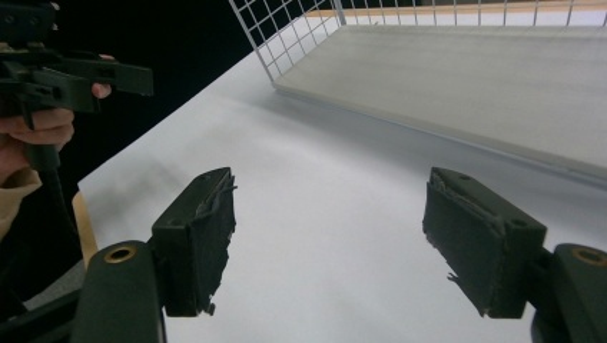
- depth of the spot at (528,16) (centimetres): 31.0
- depth of the spot at (181,270) (centimetres): 6.9
- depth of the spot at (521,225) (centimetres): 6.6
- depth of the spot at (331,169) (centimetres): 29.6
- depth of the spot at (518,179) (centimetres): 21.4
- depth of the spot at (173,265) (centimetres): 6.9
